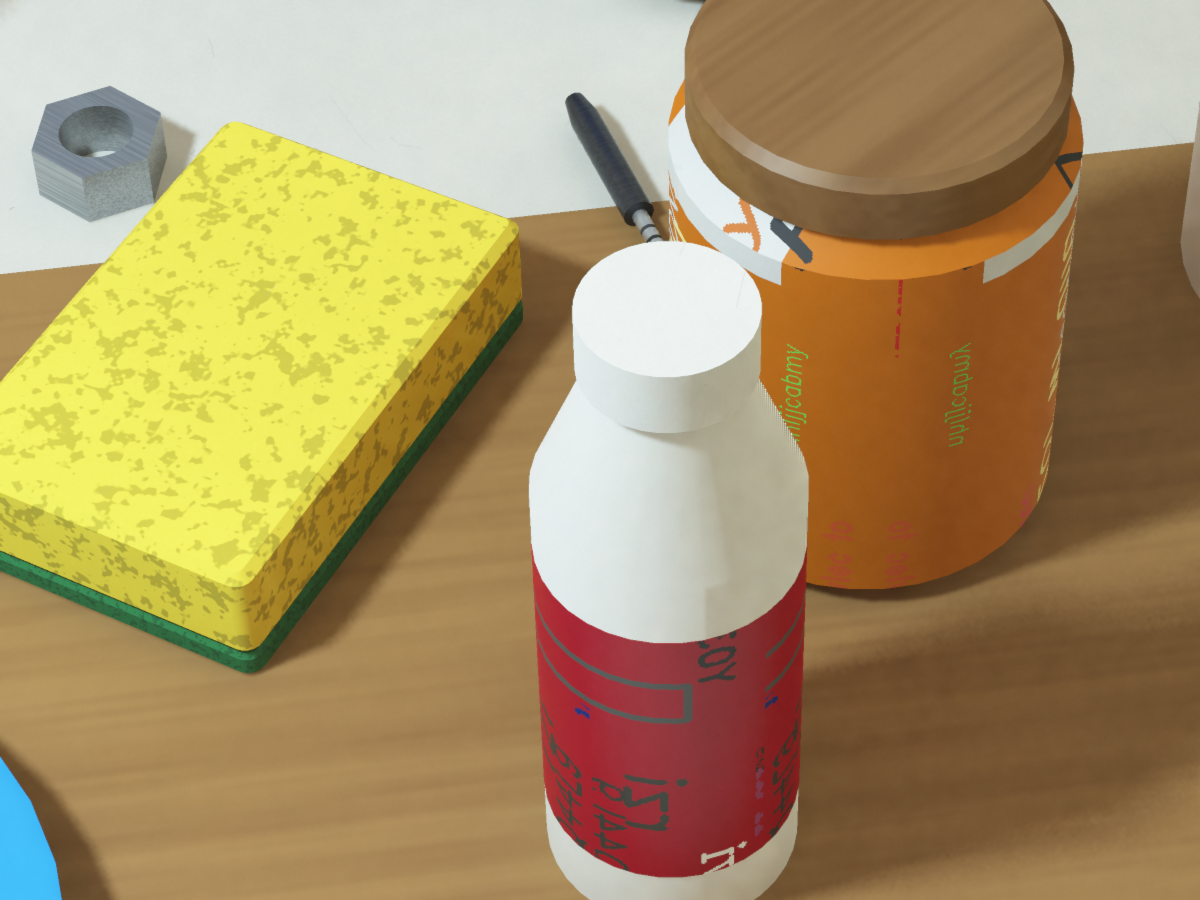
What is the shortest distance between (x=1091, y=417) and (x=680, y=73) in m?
0.14

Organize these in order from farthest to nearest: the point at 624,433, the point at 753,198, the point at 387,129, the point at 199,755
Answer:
the point at 387,129
the point at 199,755
the point at 753,198
the point at 624,433

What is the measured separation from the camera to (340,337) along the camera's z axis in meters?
0.72

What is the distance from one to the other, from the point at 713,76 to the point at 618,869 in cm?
14.3

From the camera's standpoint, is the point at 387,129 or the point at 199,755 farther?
the point at 387,129

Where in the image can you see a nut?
(93,133)

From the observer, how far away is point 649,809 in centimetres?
63.0

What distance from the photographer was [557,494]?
589mm

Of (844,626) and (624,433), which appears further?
(844,626)

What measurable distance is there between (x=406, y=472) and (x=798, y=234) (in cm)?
12.4

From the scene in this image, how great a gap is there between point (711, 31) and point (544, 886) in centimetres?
15.9

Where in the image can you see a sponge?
(246, 390)

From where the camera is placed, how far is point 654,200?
78.6 cm

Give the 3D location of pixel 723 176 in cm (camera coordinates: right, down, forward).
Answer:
(2.2, -4.9, 64.2)

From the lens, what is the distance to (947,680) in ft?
2.27

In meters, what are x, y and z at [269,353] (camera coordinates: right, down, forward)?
(-0.066, -0.019, 0.714)

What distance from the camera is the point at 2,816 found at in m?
0.65

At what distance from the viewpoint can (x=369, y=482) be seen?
0.71 metres

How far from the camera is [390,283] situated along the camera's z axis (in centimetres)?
72.6
